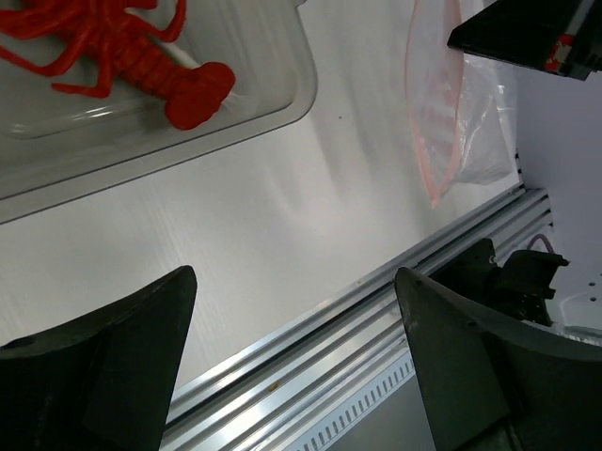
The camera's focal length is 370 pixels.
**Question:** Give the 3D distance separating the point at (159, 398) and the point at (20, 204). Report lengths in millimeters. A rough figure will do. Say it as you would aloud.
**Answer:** one hundred seventy-five millimetres

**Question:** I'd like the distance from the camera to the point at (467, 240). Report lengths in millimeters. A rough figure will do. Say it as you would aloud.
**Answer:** five hundred eighty-two millimetres

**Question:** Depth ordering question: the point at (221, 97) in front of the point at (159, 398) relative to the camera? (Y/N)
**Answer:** N

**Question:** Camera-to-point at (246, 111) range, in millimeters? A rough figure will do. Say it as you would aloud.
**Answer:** three hundred seventy-three millimetres

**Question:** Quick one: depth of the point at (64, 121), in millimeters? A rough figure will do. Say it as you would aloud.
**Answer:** three hundred millimetres

